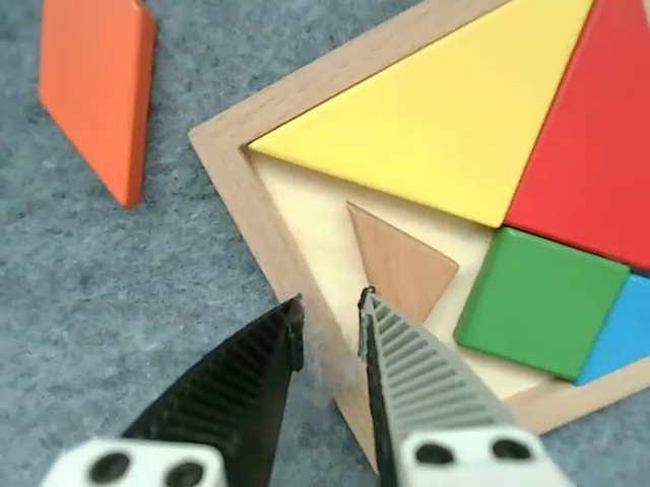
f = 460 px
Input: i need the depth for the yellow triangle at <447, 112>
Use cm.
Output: Looks like 11.4 cm.
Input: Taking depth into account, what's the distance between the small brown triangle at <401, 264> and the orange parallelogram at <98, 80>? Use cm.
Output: Roughly 9.1 cm in a straight line.
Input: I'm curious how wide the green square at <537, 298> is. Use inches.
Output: Probably around 1.4 in.
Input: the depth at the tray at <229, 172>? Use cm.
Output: 11.9 cm from the camera.
